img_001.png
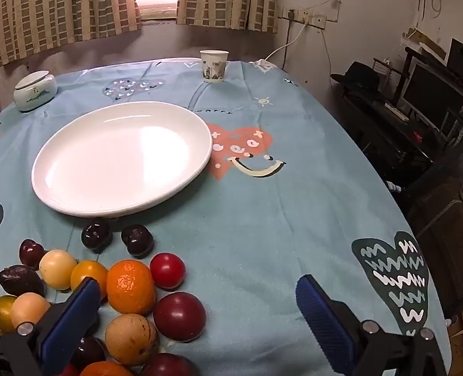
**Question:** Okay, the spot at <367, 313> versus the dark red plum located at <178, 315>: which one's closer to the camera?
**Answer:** The nearer one is the dark red plum located at <178, 315>.

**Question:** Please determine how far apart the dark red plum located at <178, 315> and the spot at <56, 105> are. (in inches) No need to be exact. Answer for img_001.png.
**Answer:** Somewhere around 23 in.

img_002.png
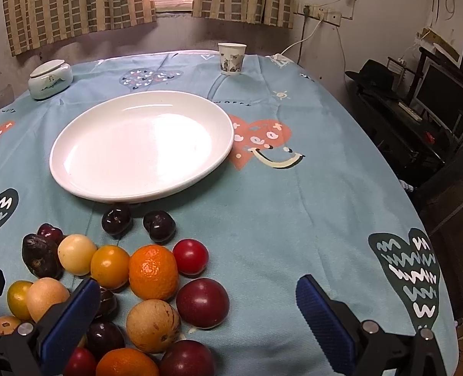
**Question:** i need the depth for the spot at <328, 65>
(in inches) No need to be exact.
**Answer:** The spot at <328, 65> sits about 45 in away.

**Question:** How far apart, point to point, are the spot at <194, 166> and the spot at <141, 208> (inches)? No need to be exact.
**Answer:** Around 3 in.

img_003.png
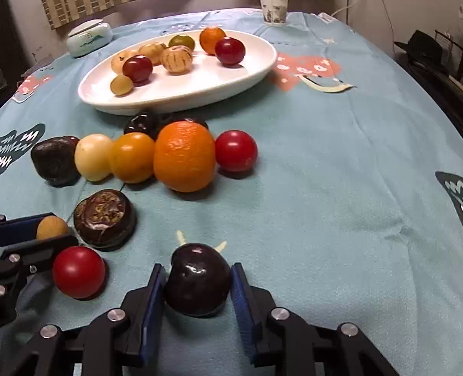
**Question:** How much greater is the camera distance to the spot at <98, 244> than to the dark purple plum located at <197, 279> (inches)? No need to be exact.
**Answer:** The gap is 1 in.

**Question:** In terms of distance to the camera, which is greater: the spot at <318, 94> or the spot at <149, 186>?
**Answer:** The spot at <318, 94> lies farther out.

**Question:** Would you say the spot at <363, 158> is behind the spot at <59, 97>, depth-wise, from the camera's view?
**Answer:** Nope

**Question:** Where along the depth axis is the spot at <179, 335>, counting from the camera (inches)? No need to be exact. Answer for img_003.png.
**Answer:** 4 in or so.

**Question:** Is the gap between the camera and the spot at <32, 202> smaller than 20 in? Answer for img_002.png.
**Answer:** Yep

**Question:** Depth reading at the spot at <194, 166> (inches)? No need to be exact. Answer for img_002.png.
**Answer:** Depth: 11 in.

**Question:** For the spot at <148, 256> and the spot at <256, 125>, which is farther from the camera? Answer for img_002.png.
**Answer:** The spot at <256, 125>, by depth.

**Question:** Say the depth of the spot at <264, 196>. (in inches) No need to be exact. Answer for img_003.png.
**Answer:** Looks like 6 in.

